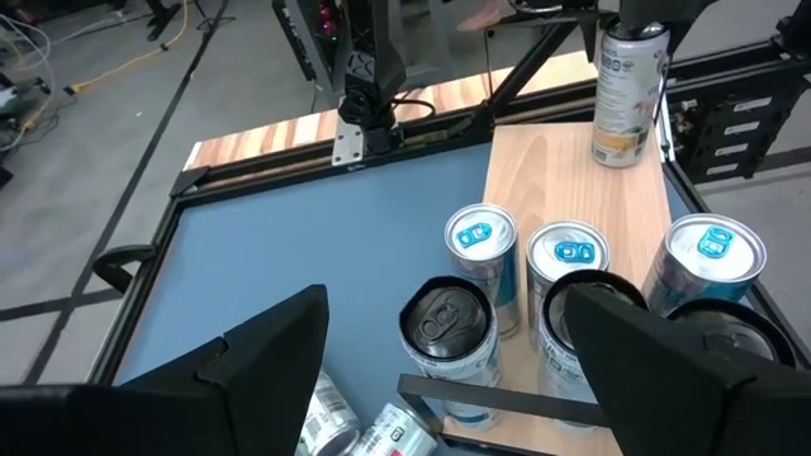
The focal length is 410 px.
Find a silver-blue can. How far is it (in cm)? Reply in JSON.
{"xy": [479, 228], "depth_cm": 30.1}
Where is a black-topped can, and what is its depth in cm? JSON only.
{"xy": [733, 327], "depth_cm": 20.1}
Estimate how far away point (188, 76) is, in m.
3.196
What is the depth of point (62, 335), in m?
1.745
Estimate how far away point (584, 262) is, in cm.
26.7
